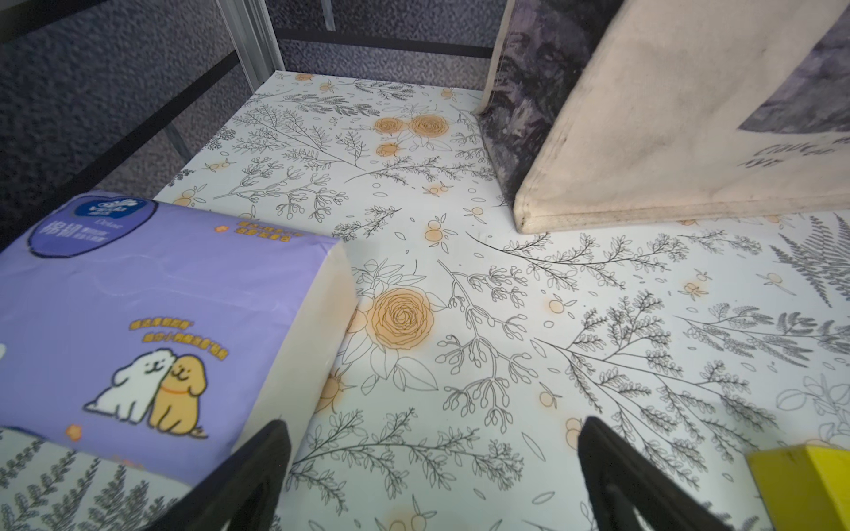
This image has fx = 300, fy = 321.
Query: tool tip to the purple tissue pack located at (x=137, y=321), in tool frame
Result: left: 10.4 centimeters, up: 2.3 centimeters, forward: 2.3 centimeters
